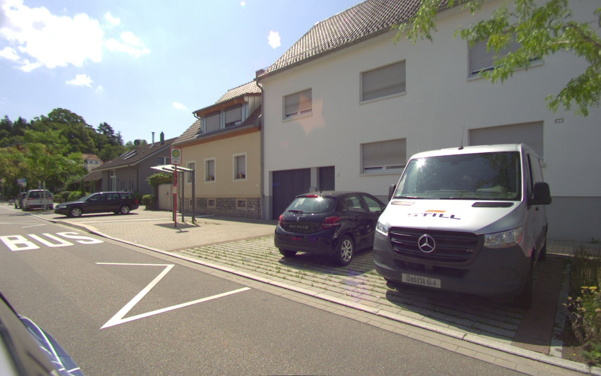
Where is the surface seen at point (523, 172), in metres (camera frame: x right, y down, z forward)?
(3.70, -0.23, 5.08)

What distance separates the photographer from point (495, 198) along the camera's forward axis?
3.83 metres

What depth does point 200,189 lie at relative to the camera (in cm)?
2076

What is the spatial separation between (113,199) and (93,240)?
13.3 metres

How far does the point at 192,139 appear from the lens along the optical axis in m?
21.4

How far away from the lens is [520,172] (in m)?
5.12

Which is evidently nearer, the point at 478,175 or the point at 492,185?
the point at 492,185

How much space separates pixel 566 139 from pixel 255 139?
1286 centimetres

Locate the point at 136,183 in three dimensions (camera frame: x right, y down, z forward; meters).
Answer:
(-18.27, -0.41, 35.73)

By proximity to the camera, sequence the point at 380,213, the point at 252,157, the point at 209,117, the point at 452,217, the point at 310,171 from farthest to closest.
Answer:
the point at 209,117
the point at 252,157
the point at 310,171
the point at 380,213
the point at 452,217

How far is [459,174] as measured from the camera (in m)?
5.80

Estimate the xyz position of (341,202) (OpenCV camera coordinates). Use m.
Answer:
(0.88, 0.30, 6.10)

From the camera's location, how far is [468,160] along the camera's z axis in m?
5.81

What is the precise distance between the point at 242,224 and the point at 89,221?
624cm

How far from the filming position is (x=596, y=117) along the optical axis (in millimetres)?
8119

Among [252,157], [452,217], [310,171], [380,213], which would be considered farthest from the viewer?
[252,157]

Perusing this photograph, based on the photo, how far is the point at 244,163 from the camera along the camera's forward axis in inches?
712

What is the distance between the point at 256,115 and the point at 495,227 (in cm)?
1429

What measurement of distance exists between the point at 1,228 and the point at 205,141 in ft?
36.9

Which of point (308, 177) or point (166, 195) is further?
point (166, 195)

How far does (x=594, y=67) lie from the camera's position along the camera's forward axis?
4862 millimetres

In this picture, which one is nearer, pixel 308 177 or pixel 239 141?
pixel 308 177

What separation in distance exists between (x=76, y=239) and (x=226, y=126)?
11001 millimetres
